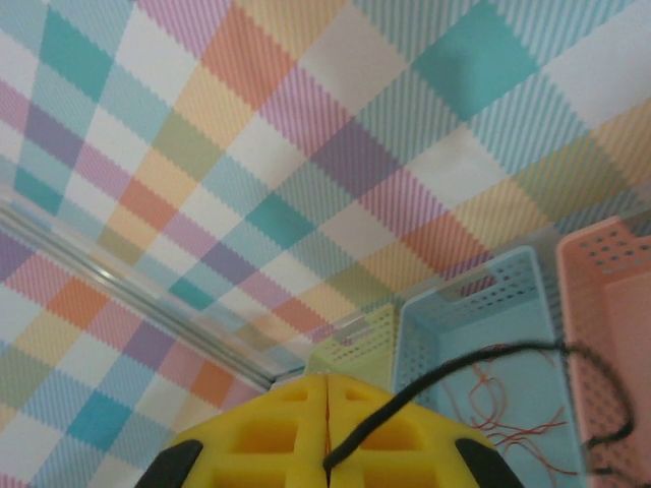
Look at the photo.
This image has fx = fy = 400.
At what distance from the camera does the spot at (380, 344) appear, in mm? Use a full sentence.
The range from the camera to the spot at (380, 344) is 697mm.

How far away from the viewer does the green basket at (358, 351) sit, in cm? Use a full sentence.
The estimated depth of the green basket at (358, 351) from the camera is 72.1cm.

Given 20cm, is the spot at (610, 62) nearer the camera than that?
No

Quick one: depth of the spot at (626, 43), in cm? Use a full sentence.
The estimated depth of the spot at (626, 43) from the camera is 34.7cm.

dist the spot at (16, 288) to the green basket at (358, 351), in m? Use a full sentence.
A straight line from the spot at (16, 288) to the green basket at (358, 351) would be 0.682m long.

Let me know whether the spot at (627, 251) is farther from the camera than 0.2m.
Yes

